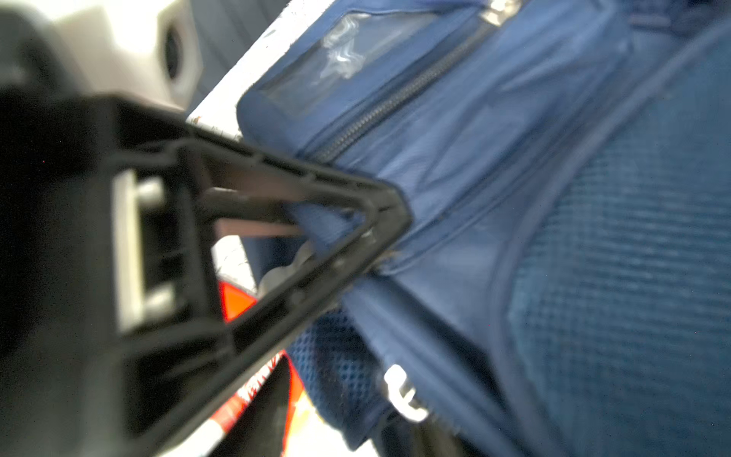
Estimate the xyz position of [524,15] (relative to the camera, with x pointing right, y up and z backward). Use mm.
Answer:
(61, 69, -91)

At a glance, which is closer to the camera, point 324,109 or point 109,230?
point 109,230

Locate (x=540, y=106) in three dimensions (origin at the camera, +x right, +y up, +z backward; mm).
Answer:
(52, 30, -71)

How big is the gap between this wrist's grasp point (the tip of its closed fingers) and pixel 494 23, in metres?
0.132

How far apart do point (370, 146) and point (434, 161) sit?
23 mm

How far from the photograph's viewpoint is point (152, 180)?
1.97 inches

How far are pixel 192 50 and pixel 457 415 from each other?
0.161m

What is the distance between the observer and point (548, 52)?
78 millimetres

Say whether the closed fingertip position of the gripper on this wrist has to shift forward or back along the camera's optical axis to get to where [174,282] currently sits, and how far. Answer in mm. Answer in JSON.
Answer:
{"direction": "back", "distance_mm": 43}

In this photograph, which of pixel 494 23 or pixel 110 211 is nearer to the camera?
pixel 110 211

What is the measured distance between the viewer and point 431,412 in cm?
6.7

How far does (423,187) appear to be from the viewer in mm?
76

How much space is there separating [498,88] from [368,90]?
0.142 feet

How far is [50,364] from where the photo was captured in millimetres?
33

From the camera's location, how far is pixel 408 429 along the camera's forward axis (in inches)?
3.04

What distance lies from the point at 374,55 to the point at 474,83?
0.050m

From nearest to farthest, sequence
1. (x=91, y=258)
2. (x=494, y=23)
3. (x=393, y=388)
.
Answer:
1. (x=91, y=258)
2. (x=393, y=388)
3. (x=494, y=23)

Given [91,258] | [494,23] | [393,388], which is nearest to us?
[91,258]

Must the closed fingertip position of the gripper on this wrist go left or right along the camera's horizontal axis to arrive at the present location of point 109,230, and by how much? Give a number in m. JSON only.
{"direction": "left", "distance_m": 0.038}

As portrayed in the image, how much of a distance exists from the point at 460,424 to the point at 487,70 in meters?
0.097

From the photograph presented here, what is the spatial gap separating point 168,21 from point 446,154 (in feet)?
0.366

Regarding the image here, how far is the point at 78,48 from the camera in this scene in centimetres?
7.9

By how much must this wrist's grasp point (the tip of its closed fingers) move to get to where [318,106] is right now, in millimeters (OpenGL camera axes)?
(-13, 94, -9)

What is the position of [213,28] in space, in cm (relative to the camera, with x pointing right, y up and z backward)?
(-21.4, 27.8, -39.2)

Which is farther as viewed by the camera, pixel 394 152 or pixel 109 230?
pixel 394 152

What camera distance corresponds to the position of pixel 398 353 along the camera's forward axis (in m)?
0.068

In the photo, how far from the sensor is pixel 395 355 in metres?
0.068
